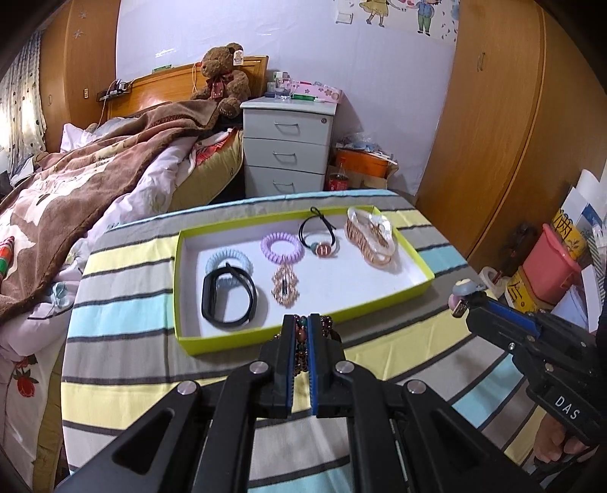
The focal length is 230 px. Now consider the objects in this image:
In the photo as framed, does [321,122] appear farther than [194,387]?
Yes

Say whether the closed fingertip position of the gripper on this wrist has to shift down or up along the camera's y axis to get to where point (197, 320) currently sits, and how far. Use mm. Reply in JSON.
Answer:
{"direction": "down", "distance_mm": 25}

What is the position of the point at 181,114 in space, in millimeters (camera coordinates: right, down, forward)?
(-524, -649, 789)

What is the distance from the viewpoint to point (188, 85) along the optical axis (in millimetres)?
1071

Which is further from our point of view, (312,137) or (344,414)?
(312,137)

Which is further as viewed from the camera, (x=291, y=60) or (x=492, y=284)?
(x=291, y=60)

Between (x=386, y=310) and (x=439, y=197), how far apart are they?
1.091 m

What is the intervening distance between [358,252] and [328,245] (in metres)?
0.050

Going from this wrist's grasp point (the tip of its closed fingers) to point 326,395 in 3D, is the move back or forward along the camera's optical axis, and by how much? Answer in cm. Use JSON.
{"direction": "back", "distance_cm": 6.5}

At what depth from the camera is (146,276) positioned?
0.243 meters

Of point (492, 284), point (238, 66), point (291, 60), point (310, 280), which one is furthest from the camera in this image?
point (291, 60)

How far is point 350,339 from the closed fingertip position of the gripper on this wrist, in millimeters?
109

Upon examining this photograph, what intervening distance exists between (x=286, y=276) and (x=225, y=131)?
0.978m

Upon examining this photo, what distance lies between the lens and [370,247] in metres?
0.276

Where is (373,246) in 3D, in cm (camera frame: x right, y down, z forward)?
(8.6, -1.7, 26.6)

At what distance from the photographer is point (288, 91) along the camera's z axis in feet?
3.052

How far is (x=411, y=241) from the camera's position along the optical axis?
33.9 centimetres

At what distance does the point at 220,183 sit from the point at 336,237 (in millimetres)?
741

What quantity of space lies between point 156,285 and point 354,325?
22.8 centimetres

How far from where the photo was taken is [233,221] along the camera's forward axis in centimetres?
27.8

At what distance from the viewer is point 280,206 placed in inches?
14.47

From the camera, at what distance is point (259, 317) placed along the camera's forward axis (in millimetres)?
223

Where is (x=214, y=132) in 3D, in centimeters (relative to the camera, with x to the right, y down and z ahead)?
(-39.3, -59.1, 91.0)

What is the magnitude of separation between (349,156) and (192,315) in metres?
1.152

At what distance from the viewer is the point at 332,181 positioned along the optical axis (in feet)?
3.621

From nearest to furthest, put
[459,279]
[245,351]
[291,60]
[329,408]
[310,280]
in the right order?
[329,408], [245,351], [310,280], [459,279], [291,60]

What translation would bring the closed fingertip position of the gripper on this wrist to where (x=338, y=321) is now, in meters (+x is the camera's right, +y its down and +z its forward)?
(0.038, 0.024, 0.090)
